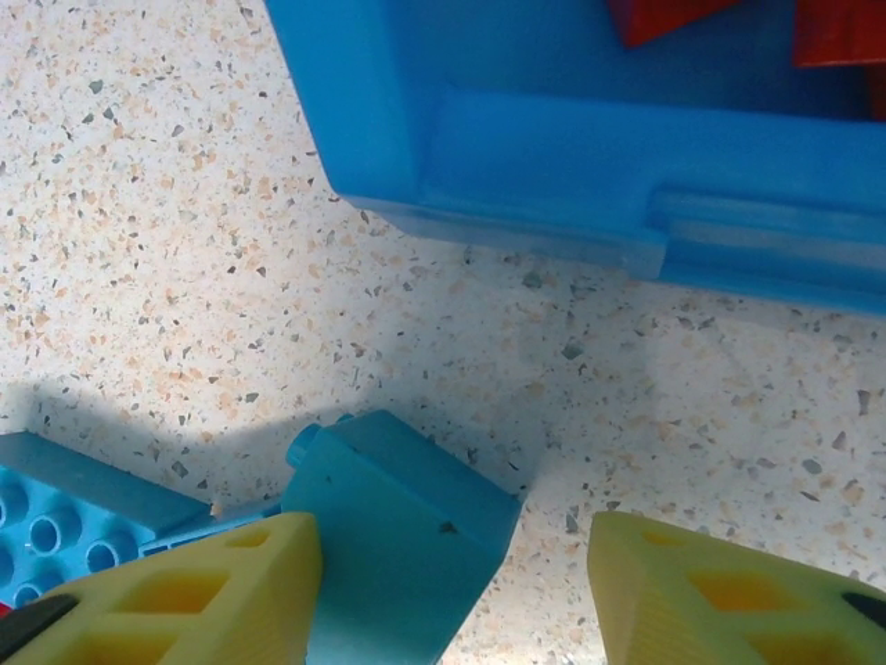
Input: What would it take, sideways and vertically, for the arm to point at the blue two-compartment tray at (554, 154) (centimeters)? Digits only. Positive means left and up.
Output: (-1.1, 6.4)
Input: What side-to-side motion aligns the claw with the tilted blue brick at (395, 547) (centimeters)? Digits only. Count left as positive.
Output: 1.0
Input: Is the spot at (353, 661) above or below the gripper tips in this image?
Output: below
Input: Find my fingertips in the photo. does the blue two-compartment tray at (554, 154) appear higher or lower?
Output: higher
